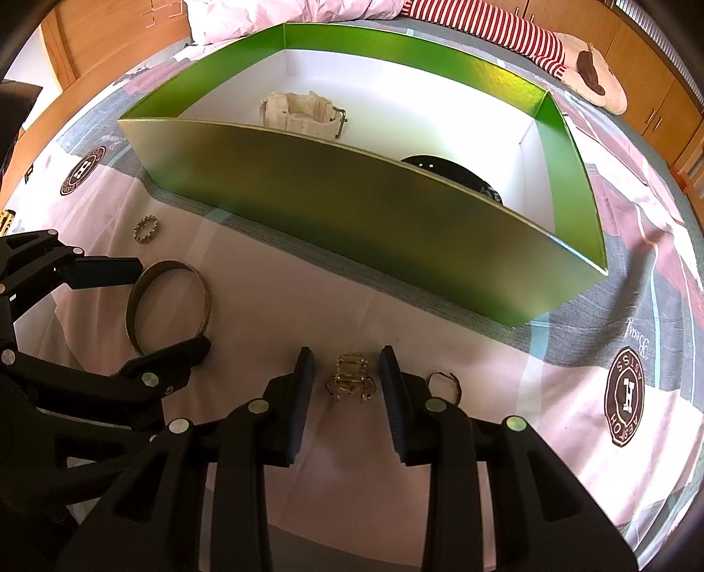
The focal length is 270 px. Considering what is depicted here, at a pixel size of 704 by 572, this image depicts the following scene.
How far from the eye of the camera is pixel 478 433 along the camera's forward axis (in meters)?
0.07

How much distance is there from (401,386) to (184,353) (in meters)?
0.10

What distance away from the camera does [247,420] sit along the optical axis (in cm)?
7.0

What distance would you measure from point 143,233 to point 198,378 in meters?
0.11

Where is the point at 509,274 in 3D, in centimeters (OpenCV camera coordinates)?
(6.7, -0.5, 9.9)

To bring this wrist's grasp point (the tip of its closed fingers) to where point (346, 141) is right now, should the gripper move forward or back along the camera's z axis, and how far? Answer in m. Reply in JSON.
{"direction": "forward", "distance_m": 0.058}

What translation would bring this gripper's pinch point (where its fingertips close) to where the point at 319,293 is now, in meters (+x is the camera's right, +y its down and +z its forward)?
(-0.015, -0.033, 0.008)

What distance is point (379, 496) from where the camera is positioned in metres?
0.10

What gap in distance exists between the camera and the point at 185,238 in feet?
0.49

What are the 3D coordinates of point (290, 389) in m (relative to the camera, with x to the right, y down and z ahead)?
(-0.020, 0.036, 0.088)

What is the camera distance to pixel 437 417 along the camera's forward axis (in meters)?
0.07

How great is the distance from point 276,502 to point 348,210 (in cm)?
13.9

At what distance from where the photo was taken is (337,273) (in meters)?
0.14

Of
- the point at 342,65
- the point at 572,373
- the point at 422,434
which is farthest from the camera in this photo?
the point at 342,65

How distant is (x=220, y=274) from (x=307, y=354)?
7.0 centimetres

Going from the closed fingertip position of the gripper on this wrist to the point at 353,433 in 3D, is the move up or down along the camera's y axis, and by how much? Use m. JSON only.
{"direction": "down", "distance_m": 0.031}

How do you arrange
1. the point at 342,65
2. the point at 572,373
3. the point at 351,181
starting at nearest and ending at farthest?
the point at 351,181
the point at 572,373
the point at 342,65

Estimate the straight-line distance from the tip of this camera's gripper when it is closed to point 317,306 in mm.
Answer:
32

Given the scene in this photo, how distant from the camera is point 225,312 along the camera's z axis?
5.18 inches

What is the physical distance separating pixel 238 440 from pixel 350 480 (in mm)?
70

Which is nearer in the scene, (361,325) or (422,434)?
(422,434)

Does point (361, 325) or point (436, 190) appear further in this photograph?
point (361, 325)

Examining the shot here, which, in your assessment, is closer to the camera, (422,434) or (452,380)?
(422,434)

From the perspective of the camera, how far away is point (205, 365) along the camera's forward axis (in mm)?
120

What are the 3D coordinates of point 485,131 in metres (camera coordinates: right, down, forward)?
(0.134, -0.152, 0.209)

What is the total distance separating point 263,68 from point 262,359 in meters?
0.27

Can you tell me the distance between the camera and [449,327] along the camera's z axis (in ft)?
0.43
